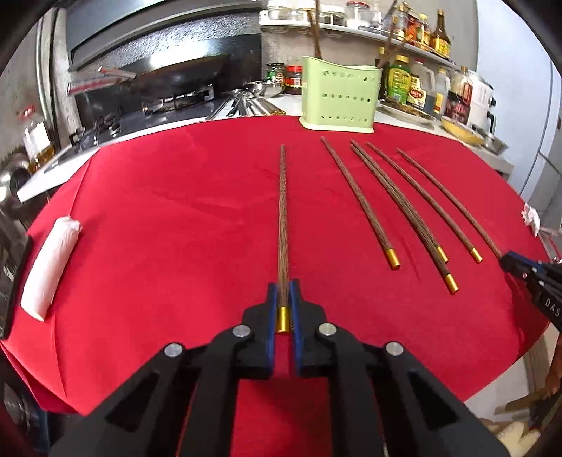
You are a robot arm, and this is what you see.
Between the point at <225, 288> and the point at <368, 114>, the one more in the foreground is the point at <225, 288>.
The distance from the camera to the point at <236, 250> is 15.9cm.
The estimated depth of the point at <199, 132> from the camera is 35.2cm.
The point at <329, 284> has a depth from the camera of 13.9cm.
